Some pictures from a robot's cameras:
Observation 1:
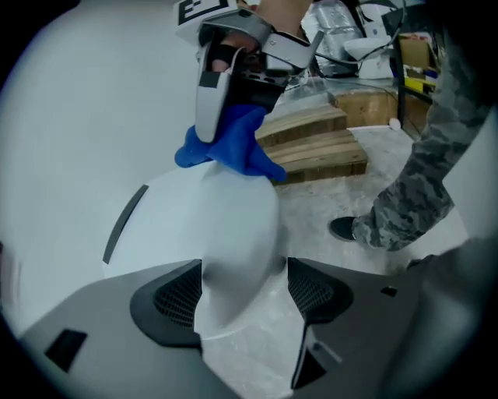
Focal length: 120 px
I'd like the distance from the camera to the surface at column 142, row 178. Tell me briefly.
Somewhere near 49.4 centimeters.
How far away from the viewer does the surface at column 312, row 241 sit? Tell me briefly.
Around 46.1 centimeters.
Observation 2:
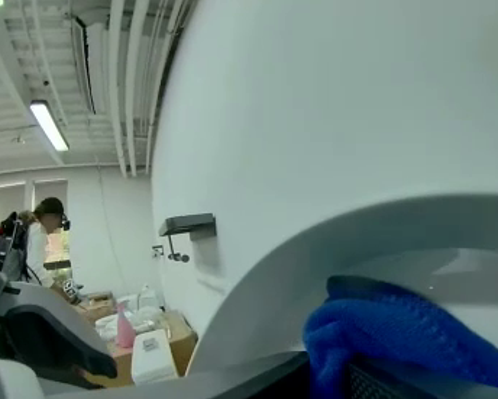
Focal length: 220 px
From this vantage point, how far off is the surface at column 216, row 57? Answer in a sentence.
The surface at column 216, row 57 sits about 56.2 centimeters away.
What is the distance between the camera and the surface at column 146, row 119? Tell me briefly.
Depth: 294.3 centimeters.
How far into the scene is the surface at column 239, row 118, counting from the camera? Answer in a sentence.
It's roughly 37.0 centimeters from the lens.
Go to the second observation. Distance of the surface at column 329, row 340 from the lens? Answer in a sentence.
The camera is 6.5 centimeters from the surface at column 329, row 340.
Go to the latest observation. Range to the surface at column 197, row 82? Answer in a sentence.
The surface at column 197, row 82 sits about 73.0 centimeters away.
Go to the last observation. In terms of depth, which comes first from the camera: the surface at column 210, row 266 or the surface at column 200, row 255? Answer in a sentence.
The surface at column 210, row 266 is nearer.
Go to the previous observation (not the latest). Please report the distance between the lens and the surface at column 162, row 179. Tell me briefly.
34.2 centimeters.
